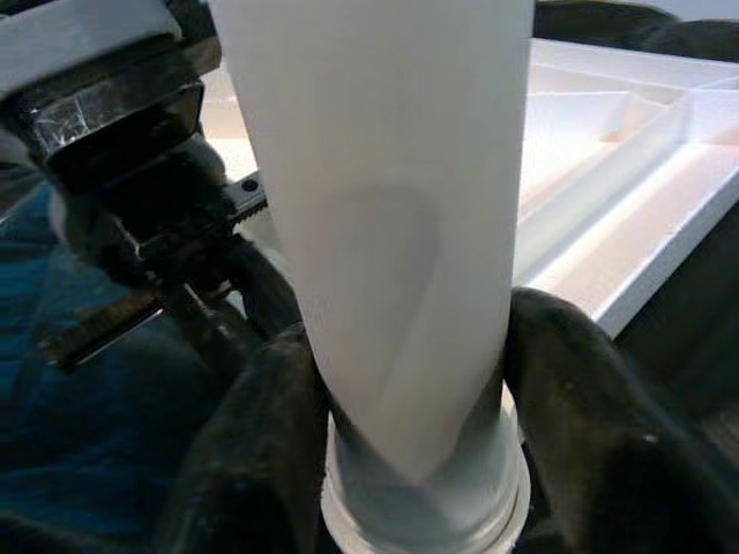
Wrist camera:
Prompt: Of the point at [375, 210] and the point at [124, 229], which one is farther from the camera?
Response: point at [124, 229]

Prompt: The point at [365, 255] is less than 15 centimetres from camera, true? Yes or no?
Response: Yes

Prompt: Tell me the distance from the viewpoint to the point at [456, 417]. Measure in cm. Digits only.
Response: 7.8

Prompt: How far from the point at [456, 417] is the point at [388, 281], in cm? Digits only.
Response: 3.0

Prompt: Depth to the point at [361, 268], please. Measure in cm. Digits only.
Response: 6.3

